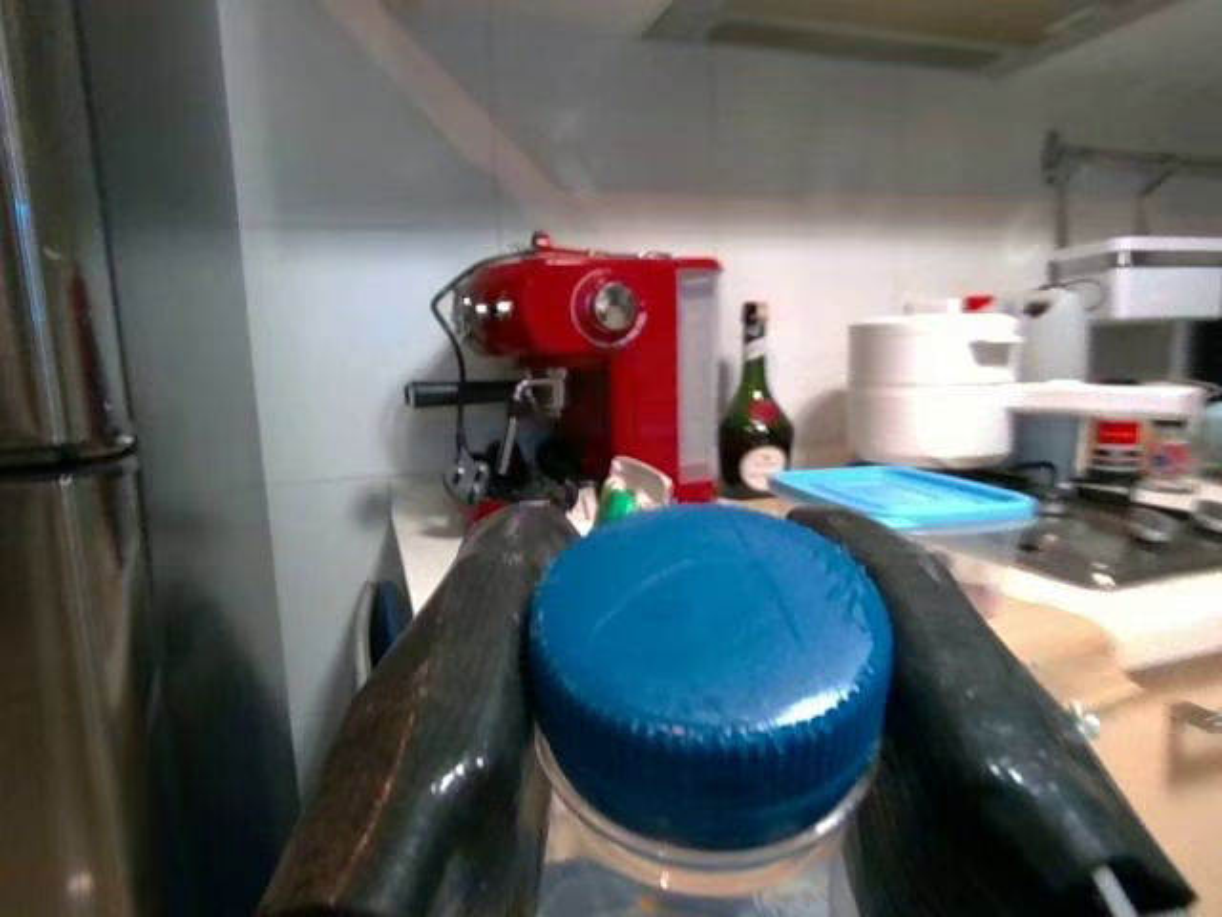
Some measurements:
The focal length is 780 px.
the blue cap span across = 0.029 meters
